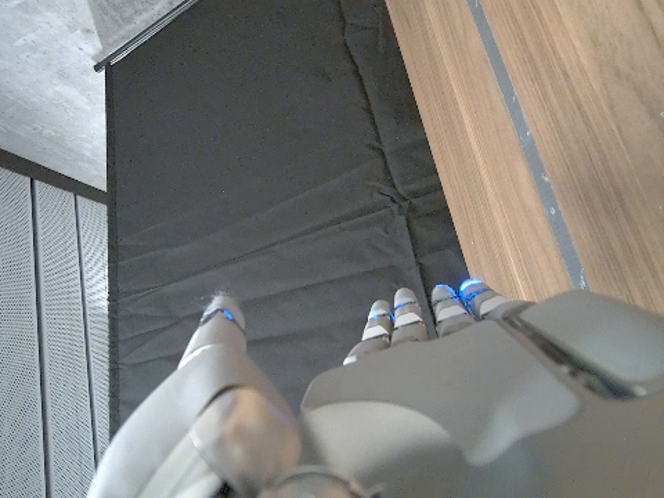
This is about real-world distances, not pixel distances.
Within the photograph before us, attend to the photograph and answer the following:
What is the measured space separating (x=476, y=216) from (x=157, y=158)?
841mm

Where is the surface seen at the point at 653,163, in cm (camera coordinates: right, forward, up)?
(14.7, 14.8, 3.5)

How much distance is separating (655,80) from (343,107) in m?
0.611

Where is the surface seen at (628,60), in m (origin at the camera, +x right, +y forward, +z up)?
(0.136, 0.150, 0.079)

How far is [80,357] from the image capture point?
141.0 cm

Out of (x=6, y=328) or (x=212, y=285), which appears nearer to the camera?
(x=212, y=285)

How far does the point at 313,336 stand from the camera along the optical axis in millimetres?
635

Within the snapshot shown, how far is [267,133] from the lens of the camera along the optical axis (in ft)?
2.474

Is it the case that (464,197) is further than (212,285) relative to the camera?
No

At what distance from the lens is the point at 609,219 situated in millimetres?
182

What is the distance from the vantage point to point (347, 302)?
627 mm

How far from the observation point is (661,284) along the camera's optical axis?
157 mm

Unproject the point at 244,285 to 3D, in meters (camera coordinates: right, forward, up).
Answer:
(-0.204, 0.698, -0.079)

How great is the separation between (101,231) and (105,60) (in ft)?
3.286

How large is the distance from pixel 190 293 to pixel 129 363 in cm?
22.2

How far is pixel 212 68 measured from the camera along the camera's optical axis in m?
0.860

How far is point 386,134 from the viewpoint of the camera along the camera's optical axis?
0.653m

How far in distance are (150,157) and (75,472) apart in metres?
1.329

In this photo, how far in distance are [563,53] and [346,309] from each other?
499 mm

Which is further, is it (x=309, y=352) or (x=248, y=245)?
(x=248, y=245)

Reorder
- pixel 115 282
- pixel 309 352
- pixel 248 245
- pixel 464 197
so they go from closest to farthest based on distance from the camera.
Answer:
pixel 464 197 < pixel 309 352 < pixel 248 245 < pixel 115 282

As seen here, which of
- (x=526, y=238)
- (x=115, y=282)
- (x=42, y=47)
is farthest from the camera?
(x=42, y=47)

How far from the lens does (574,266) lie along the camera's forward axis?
0.221m
